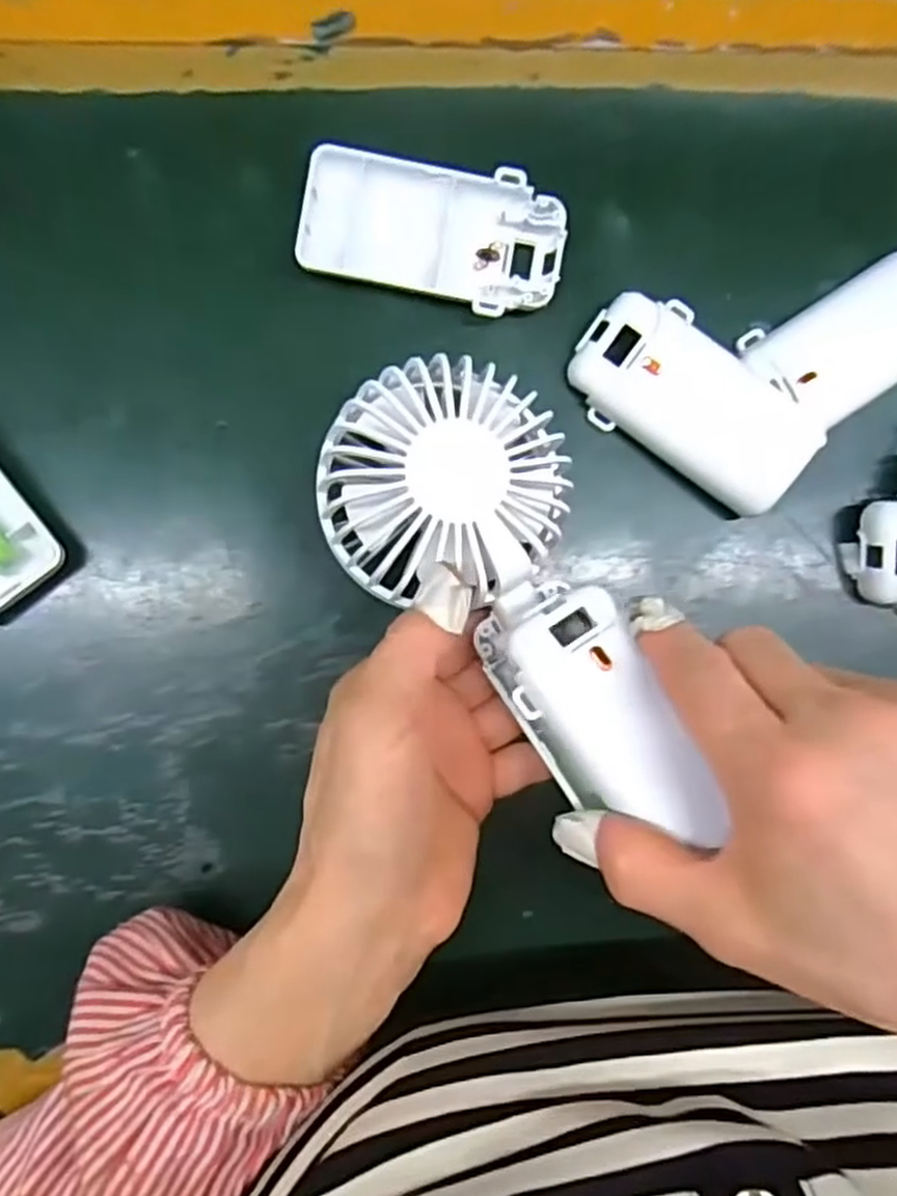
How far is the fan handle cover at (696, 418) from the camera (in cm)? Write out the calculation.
Edge pixels: (590, 324), (790, 485)
Physical span ≈ 9.7 cm
Span in pixels = √((790 − 590)² + (485 − 324)²) = 257 px
Focal length ≈ 780 px
Distance from the camera = focal length × physical span / span in pixels = 780 × 9.7 / 257 = 29.4 cm
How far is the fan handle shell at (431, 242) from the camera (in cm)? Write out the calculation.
Edge pixels: (301, 206), (563, 254)
Physical span ≈ 9.8 cm
Span in pixels = √((563 − 301)² + (254 − 206)²) = 266 px
Distance from the camera = focal length × physical span / span in pixels = 780 × 9.8 / 266 = 28.7 cm
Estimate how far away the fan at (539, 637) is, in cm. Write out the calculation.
Edge pixels: (464, 357), (682, 843)
Physical span ≈ 17.4 cm
Span in pixels = √((682 − 464)² + (843 − 357)²) = 533 px
Distance from the camera = focal length × physical span / span in pixels = 780 × 17.4 / 533 = 25.5 cm
